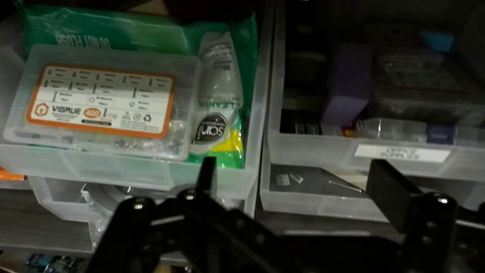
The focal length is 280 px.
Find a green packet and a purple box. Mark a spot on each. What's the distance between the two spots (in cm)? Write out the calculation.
Green packet: pixel (220, 75), depth ≈ 27.8 cm
Purple box: pixel (346, 83), depth ≈ 32.2 cm
Offset across the image ≈ 14.2 cm
Depth offset = 32.2 - 27.8 = 4.4 cm
Distance = sqrt(offset across the image^2 + depth offset^2) = sqrt(14.2^2 + 4.4^2) = 14.9 cm
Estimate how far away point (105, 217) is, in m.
0.332
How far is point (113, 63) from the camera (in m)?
0.283
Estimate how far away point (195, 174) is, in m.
0.287
